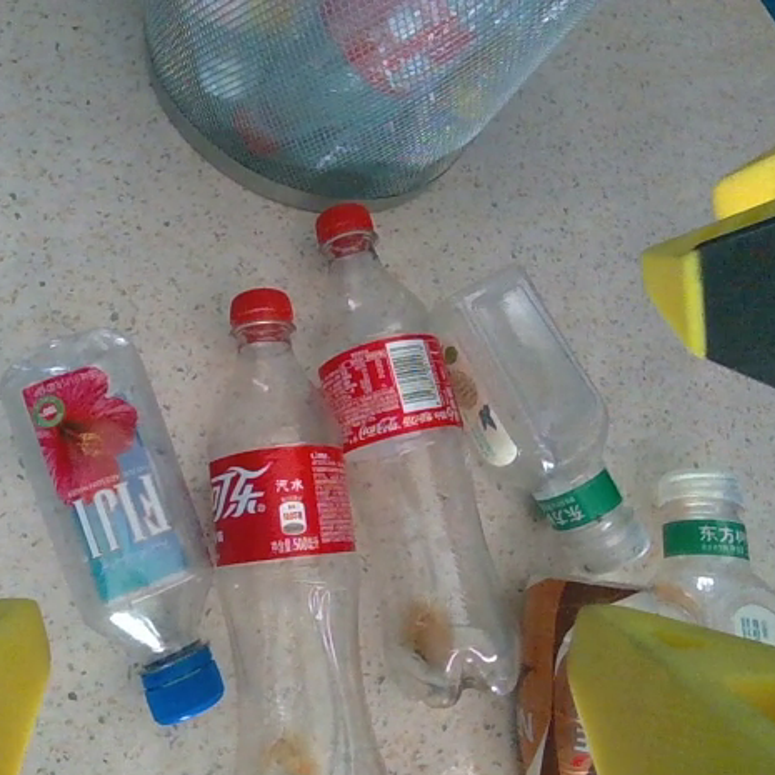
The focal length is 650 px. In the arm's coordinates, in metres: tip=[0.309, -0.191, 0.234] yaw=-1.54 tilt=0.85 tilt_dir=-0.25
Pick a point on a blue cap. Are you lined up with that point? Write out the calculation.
Blue cap: pixel (184, 687)
Where the gripper would land if lowered straight down: (171, 630)
Offset right in the picture ~ 0.007 m
Offset up in the picture ~ -0.021 m
Picture right, in the arm's axes = (cos(yaw), sin(yaw)) = (cos(-1.54), sin(-1.54)) = (0.031, -1.000)
Picture up, in the arm's axes = (-sin(yaw), cos(yaw)) = (1.000, 0.031)
Move = offset right * picture right + offset up * picture up = 0.007 * (0.031, -1.000) + (-0.021) * (1.000, 0.031) = (-0.021, -0.008) m
New position = tip + move = (0.309, -0.191) + (-0.021, -0.008) = (0.288, -0.199) m
Distance to move = sqrt((-0.021)**2 + (-0.008)**2) = 0.022 m
Lined up (within 0.02 m)? 0.022 >= 0.02, so no
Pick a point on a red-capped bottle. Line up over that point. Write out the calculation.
Red-capped bottle: pixel (287, 575)
Where the gripper would land if lowered straight down: (171, 630)
Offset right in the picture ~ 0.044 m
Offset up in the picture ~ 0.021 m
Picture right, in the arm's axes = (cos(yaw), sin(yaw)) = (cos(-1.54), sin(-1.54)) = (0.031, -1.000)
Picture up, in the arm's axes = (-sin(yaw), cos(yaw)) = (1.000, 0.031)
Move = offset right * picture right + offset up * picture up = 0.044 * (0.031, -1.000) + 0.021 * (1.000, 0.031) = (0.022, -0.043) m
New position = tip + move = (0.309, -0.191) + (0.022, -0.043) = (0.331, -0.234) m
Distance to move = sqrt(0.022**2 + (-0.043)**2) = 0.048 m
Lined up already (within 0.02 m)? 0.048 >= 0.02, so no
